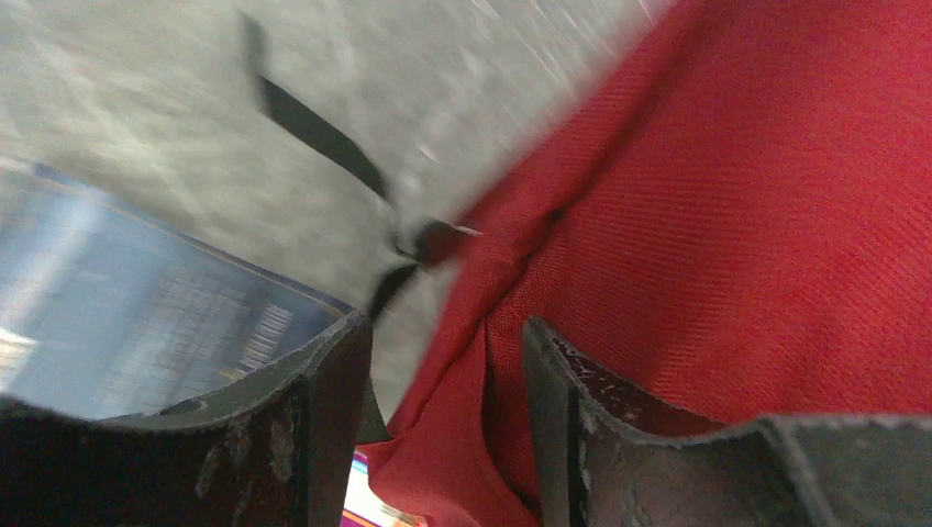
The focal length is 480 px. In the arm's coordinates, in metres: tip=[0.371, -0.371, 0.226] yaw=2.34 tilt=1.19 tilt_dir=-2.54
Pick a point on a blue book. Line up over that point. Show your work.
Blue book: at (144, 317)
Going straight down, the gripper lands at: (340, 362)
Offset right in the image ≈ -0.123 m
Offset up in the image ≈ 0.020 m
Image right, in the arm's axes = (cos(yaw), sin(yaw)) = (cos(2.34), sin(2.34)) = (-0.696, 0.718)
Image up, in the arm's axes = (-sin(yaw), cos(yaw)) = (-0.718, -0.696)
Move = offset right × image right + offset up × image up = -0.123 × (-0.696, 0.718) + 0.020 × (-0.718, -0.696) = (0.071, -0.102) m
New position = tip + move = (0.371, -0.371) + (0.071, -0.102) = (0.442, -0.473) m
Distance to move = √(0.071² + (-0.102)²) = 0.124 m
Already lined up (within 0.02 m)? 0.124 ≥ 0.02, so no
